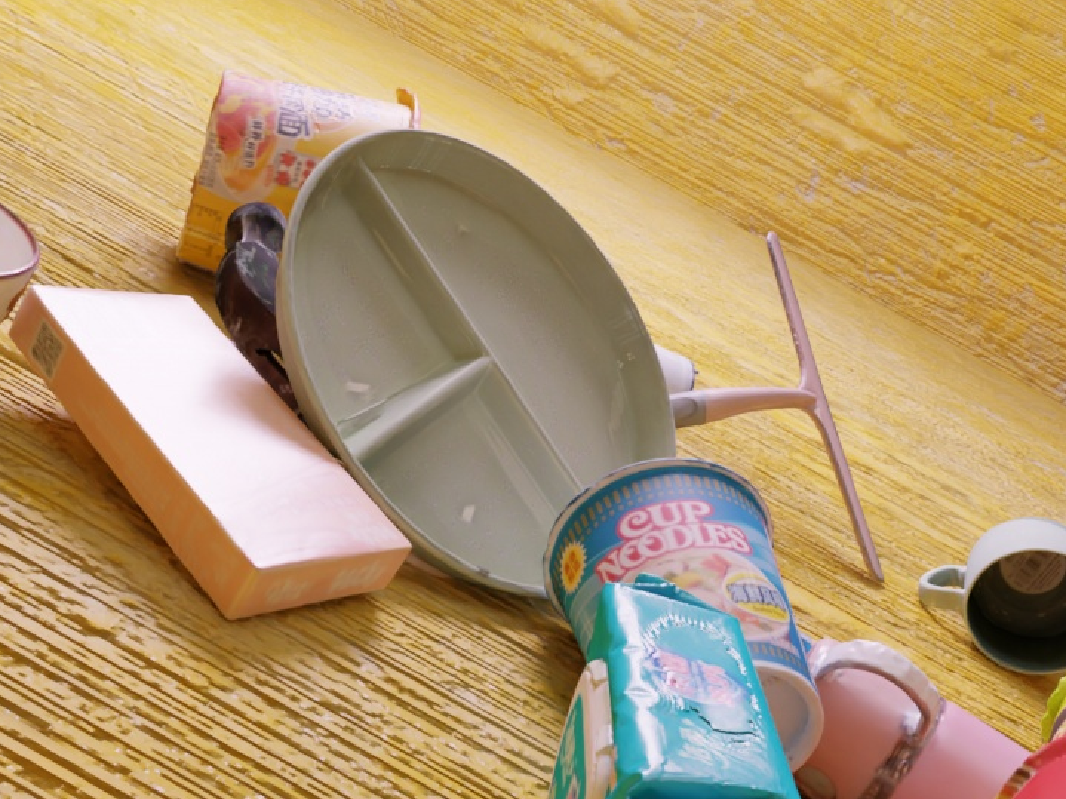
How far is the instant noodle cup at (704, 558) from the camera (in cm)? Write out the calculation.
Edges: (546, 553), (824, 715)
True size ≈ 12.3 cm
Apparent size = √((824 − 546)² + (715 − 553)²) = 322 px
Focal length ≈ 1360 px
Depth = focal length × true size / apparent size = 1360 × 12.3 / 322 = 52.0 cm
